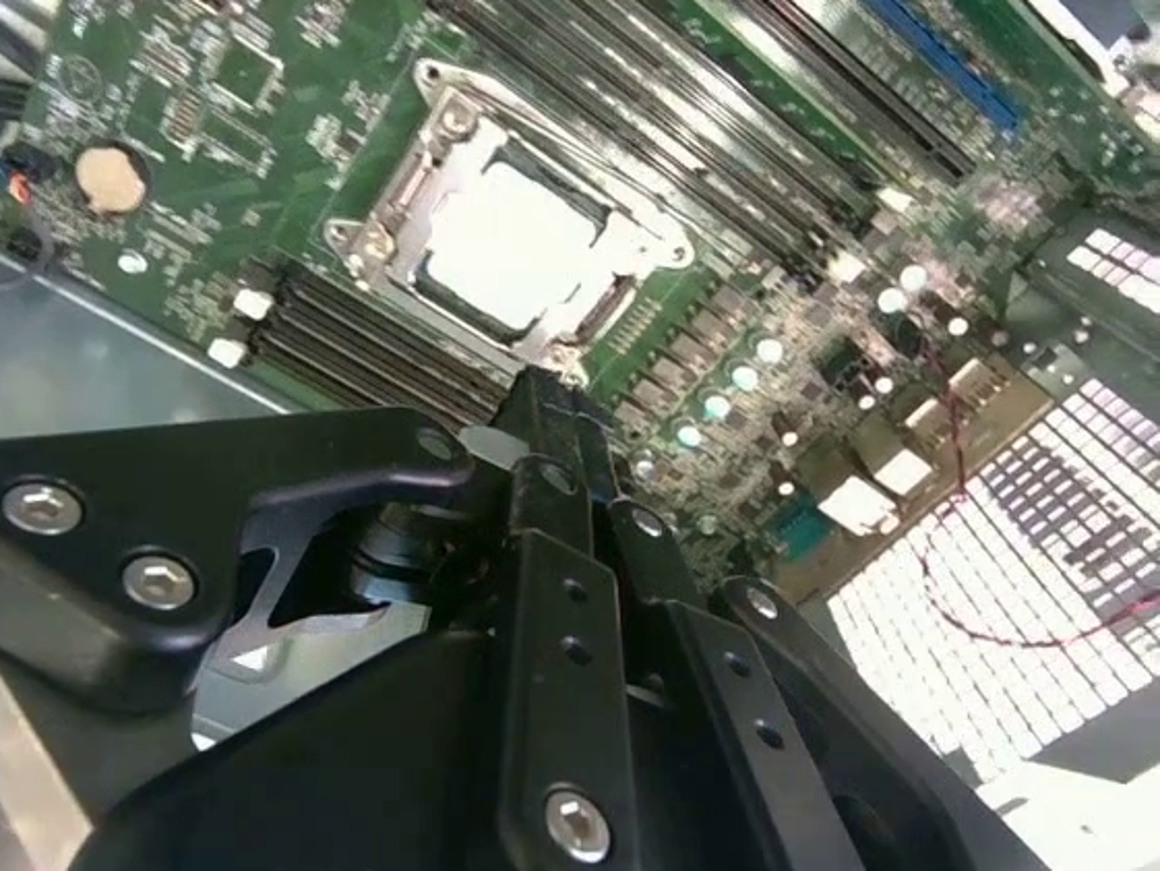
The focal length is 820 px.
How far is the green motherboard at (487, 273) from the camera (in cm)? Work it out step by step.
Actual span ≈ 31.1 cm
Endpoints: (73, 273), (1016, 273)
Apparent span = 1016 − 73 = 943 px
Distance = focal length × actual span ÷ apparent span = 820 × 31.1 ÷ 943 = 27.0 cm
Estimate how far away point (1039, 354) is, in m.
0.257
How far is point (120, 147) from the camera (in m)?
0.245
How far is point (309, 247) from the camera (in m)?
0.265
